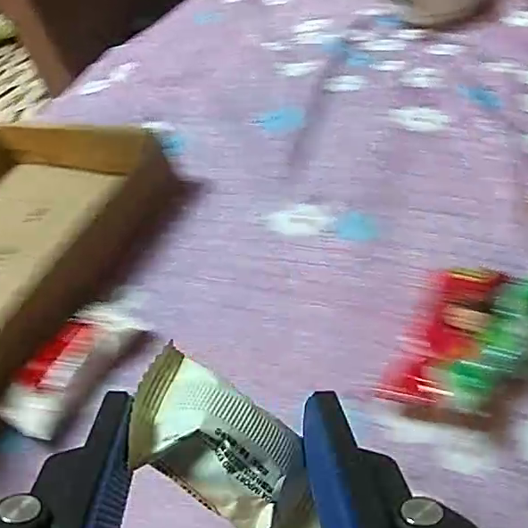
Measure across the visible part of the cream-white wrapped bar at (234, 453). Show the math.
Actual span ≈ 2.5 cm
Edges: (198, 501), (267, 412)
Span in pixels = sqrt((267 - 198)^2 + (501 - 412)^2) = 113 px
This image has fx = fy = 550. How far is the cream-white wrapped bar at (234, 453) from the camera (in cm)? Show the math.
Distance = focal length * actual span / span in pixels = 550 * 2.5 / 113 = 12.2 cm
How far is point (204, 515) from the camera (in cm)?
17.4
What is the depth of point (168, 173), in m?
0.303
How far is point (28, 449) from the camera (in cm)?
22.2
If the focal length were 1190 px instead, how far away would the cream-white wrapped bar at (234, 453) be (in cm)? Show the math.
Distance = focal length * actual span / span in pixels = 1190 * 2.5 / 113 = 26.3 cm
